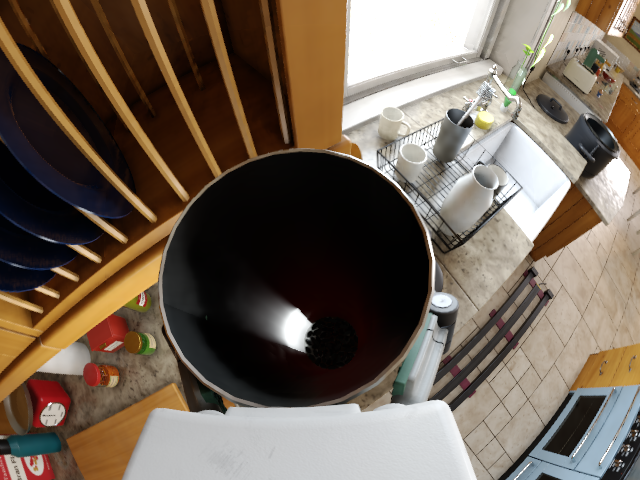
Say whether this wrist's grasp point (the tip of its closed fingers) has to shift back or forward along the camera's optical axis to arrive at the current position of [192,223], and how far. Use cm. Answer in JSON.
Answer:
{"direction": "back", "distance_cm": 4.8}

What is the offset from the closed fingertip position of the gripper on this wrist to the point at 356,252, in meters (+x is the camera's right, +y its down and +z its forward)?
(0.029, -0.017, 0.016)

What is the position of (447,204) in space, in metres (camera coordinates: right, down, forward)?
(0.316, -0.088, 0.627)

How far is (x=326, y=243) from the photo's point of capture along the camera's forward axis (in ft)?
0.595

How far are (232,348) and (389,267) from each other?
0.091m

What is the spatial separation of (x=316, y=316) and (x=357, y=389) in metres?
0.298

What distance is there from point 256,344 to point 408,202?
134 mm

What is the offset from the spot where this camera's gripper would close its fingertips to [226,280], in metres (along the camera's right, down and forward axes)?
(-0.045, -0.002, -0.011)

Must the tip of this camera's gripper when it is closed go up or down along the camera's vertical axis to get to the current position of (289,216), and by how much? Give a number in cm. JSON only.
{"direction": "up", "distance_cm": 3.8}

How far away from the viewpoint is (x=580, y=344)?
132.8 centimetres

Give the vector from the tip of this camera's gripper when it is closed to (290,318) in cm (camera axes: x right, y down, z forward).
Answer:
(-2.5, 5.8, 12.4)

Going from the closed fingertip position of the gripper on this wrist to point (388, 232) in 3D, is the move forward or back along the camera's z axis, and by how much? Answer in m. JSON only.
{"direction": "back", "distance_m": 0.034}

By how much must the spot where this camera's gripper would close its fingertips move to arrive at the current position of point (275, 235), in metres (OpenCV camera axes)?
(-0.020, -0.027, 0.008)

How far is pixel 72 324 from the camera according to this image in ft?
0.767

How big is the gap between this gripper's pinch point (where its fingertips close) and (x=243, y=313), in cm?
4.9

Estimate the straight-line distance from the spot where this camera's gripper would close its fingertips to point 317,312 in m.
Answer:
0.202

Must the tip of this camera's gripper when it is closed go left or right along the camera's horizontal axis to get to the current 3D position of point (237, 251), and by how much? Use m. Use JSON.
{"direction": "left", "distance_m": 0.040}

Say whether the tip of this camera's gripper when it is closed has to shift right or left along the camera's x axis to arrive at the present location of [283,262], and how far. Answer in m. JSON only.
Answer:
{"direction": "left", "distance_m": 0.020}

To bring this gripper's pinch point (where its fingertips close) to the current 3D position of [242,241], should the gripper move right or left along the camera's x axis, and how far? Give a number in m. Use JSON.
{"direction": "left", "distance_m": 0.036}

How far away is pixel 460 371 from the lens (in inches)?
53.23
